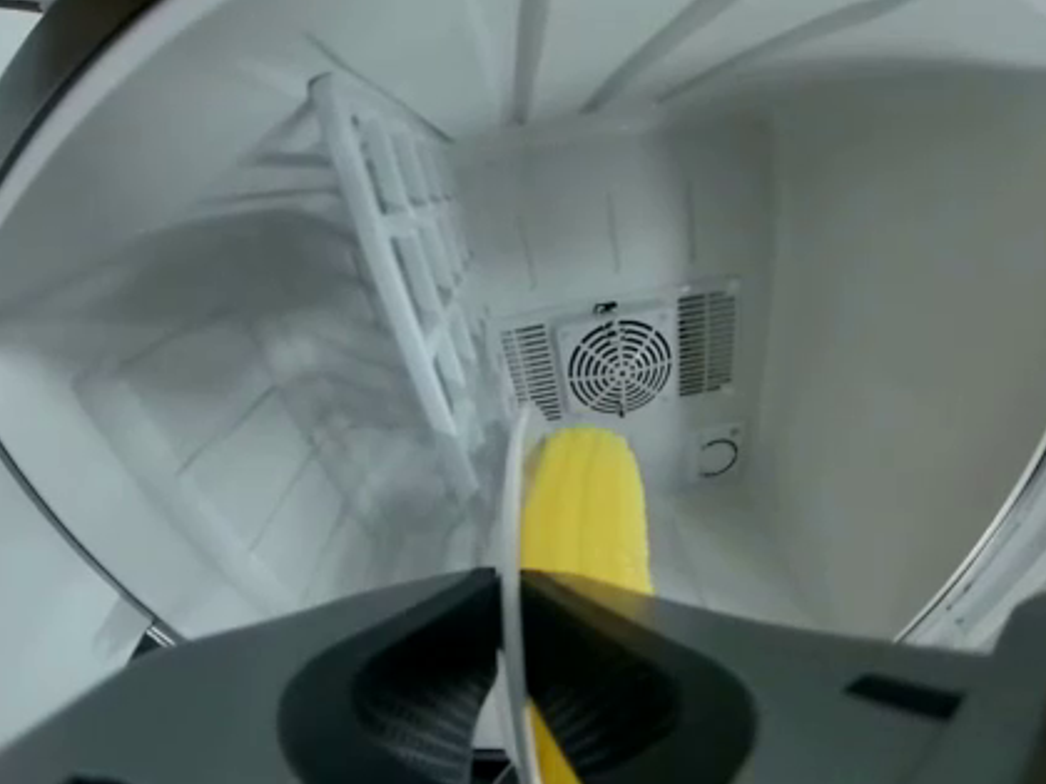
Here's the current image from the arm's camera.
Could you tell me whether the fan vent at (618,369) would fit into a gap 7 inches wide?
yes
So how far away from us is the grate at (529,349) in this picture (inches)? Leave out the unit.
11.2
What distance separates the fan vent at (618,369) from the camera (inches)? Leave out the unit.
11.0
